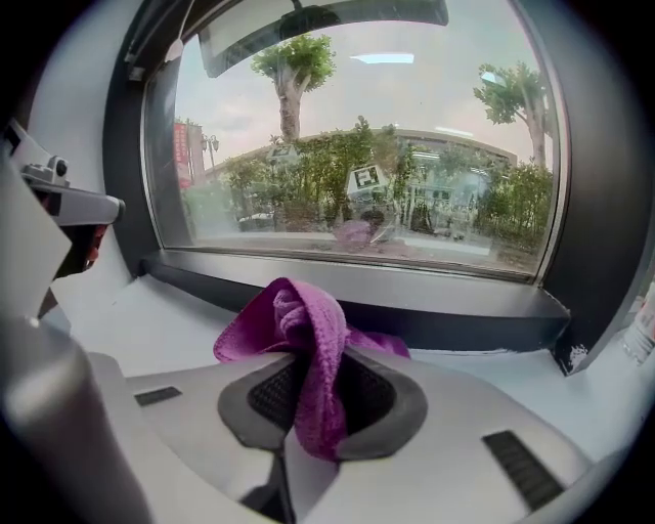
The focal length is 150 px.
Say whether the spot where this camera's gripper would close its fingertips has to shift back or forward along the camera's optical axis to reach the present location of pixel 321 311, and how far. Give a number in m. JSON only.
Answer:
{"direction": "back", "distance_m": 0.021}

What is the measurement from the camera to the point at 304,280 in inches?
6.13

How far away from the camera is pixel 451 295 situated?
0.119 meters

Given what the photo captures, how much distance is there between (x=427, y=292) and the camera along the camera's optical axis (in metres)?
0.127

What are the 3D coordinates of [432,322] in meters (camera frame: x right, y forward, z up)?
(0.085, 0.107, -0.045)

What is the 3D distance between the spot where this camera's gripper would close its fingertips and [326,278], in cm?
6.6

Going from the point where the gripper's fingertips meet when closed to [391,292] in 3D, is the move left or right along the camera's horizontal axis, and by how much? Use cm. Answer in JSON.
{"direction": "right", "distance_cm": 6.5}

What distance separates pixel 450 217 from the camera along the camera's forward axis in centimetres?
14.7

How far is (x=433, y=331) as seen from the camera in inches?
4.31

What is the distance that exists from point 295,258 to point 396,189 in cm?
15.5

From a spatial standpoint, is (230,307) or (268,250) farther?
(268,250)

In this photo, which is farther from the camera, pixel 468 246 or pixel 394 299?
pixel 468 246

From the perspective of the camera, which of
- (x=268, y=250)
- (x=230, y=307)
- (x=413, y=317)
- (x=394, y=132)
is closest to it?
(x=413, y=317)

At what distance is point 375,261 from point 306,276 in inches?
3.36

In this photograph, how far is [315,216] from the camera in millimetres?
198

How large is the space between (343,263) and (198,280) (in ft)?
0.692

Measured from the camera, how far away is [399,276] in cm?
15.5

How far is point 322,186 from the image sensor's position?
0.184 metres

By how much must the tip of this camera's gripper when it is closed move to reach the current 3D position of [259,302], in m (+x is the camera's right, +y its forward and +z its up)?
(-0.043, 0.001, 0.027)

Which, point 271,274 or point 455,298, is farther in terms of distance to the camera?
point 271,274

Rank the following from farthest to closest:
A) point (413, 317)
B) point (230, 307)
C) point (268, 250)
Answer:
1. point (268, 250)
2. point (230, 307)
3. point (413, 317)

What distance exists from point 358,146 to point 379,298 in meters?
0.171

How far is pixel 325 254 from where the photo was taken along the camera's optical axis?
0.204 m

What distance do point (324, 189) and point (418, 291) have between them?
0.158 metres

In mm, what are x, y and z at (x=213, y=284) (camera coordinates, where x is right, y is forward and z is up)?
(-148, 175, -22)

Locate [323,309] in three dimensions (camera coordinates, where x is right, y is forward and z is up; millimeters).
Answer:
(-2, 87, -25)

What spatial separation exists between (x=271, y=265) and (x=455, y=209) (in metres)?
0.234
